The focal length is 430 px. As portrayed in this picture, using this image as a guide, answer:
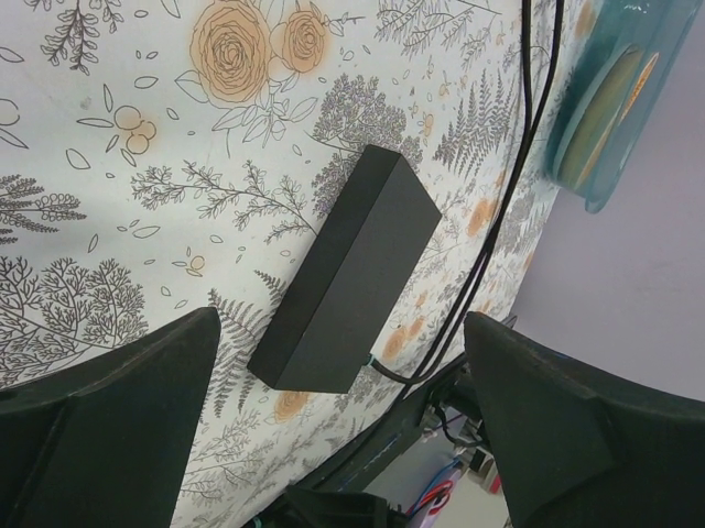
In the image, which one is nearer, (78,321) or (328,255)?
(78,321)

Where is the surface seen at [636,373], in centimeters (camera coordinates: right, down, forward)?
(53.7, 19.4, 78.5)

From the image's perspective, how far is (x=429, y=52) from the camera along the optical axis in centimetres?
28.1

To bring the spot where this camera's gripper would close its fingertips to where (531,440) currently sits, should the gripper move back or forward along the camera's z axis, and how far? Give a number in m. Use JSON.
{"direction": "back", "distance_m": 0.054}

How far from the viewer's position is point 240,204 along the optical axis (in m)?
0.21

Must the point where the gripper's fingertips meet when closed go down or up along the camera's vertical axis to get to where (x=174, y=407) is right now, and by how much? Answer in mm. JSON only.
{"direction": "down", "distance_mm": 18}

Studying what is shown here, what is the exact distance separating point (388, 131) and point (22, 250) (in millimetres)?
212

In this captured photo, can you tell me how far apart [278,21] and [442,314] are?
0.40m

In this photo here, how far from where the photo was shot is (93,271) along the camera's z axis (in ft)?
0.54

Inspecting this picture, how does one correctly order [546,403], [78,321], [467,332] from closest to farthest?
[546,403] → [467,332] → [78,321]

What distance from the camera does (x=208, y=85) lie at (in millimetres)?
171

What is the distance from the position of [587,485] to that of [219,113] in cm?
17.6

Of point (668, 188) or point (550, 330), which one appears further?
point (550, 330)

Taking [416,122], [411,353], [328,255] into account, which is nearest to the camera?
[328,255]

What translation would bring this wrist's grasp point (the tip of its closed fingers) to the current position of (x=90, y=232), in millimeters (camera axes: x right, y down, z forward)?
(-92, -31, 9)

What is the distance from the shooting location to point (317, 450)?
0.40m

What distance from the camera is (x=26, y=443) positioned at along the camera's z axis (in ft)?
0.20

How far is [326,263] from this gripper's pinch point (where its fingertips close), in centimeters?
11.0

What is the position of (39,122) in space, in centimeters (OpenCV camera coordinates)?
(-9.5, -4.5, 13.3)

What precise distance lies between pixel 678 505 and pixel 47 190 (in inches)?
6.94

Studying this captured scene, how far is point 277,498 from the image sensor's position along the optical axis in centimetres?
37.1

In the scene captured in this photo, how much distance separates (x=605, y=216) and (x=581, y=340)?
244 mm

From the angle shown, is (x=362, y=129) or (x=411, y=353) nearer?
(x=362, y=129)

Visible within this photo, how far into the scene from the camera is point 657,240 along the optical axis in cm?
72.8

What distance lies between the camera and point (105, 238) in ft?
0.54

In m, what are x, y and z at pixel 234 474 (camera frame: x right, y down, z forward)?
(-0.077, 0.145, 0.302)

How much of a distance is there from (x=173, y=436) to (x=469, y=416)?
0.61 m
